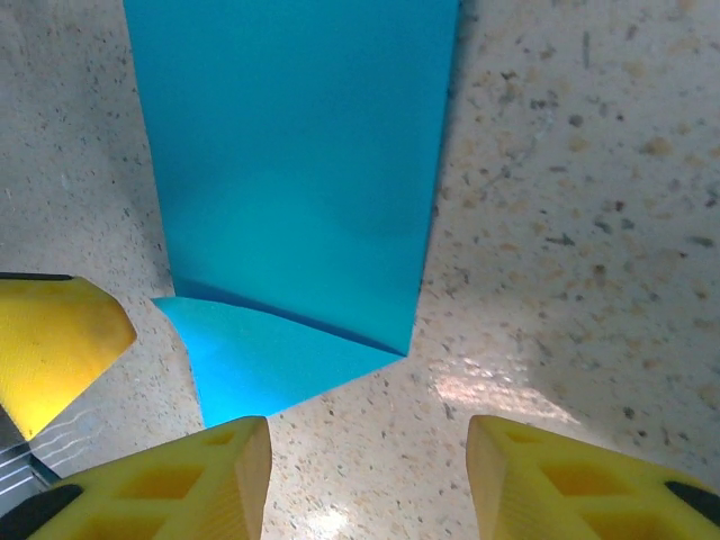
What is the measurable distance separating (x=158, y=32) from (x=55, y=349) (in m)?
0.111

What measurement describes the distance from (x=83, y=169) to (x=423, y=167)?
20.3cm

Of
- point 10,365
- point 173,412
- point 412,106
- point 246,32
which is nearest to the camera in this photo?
point 412,106

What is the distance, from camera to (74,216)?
0.253m

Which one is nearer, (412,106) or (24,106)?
(412,106)

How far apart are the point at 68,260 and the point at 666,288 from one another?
1.042 ft

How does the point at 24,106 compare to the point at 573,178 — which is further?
the point at 24,106

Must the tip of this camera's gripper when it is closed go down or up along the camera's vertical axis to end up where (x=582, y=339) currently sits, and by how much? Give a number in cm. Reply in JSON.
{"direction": "up", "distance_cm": 2.1}

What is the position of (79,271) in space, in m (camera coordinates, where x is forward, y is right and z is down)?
(0.273, -0.176, -0.002)

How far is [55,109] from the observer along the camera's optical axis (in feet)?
0.746

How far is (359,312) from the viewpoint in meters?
0.128

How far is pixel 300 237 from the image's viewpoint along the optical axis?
5.24 inches

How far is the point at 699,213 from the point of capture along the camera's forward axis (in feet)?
0.239

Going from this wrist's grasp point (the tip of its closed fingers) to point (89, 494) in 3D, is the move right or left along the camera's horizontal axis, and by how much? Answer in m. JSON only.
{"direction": "left", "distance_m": 0.041}

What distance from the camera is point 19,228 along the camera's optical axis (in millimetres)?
332

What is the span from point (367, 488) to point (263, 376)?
0.181 feet

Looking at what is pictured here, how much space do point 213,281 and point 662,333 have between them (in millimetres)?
142

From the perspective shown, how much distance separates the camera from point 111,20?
169 mm

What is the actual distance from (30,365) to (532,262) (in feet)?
0.512

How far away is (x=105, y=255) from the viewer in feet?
0.785

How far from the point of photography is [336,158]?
0.116 meters

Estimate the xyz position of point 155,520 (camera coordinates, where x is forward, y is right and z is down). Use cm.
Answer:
(5.9, -2.8, 3.3)

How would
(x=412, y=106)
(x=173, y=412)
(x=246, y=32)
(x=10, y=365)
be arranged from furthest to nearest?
(x=173, y=412) → (x=10, y=365) → (x=246, y=32) → (x=412, y=106)

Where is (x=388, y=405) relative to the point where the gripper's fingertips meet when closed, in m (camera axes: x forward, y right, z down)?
(0.039, 0.007, 0.005)

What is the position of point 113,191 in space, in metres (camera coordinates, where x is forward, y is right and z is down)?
(0.211, -0.120, -0.040)

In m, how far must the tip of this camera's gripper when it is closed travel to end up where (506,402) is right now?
0.036

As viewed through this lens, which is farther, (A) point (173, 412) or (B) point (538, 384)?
(A) point (173, 412)
